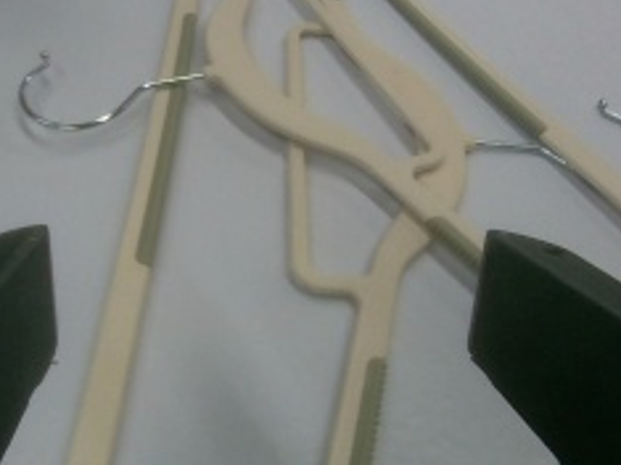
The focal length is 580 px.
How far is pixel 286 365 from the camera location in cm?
17.5

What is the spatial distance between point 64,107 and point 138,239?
0.080 meters

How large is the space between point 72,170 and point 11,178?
0.075 feet

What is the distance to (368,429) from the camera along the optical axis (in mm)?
165

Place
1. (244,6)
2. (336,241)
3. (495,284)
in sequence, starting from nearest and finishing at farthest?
(495,284), (336,241), (244,6)

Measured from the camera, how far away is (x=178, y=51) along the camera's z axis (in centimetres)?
25.8

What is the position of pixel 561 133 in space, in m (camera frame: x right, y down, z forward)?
(0.103, -0.042, 0.261)

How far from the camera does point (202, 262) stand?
193 millimetres

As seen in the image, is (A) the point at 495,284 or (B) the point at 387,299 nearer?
(A) the point at 495,284

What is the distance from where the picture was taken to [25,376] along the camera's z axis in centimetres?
7.8

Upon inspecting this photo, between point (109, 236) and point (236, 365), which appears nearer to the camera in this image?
point (236, 365)

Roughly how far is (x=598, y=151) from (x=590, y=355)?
0.664ft

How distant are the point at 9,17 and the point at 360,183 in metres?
0.191

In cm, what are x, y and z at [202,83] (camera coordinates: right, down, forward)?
(-4.8, -6.6, 24.9)

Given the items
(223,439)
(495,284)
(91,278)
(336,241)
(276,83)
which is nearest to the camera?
(495,284)

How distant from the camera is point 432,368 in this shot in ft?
0.600

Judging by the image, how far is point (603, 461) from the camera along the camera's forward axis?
0.078 m

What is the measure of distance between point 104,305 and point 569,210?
0.571ft

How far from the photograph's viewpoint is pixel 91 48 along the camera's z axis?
0.833ft

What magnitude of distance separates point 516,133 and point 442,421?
137 millimetres

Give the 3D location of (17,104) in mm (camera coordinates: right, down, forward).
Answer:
(-124, -55, 226)

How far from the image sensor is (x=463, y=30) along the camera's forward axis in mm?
304

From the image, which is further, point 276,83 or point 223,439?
point 276,83
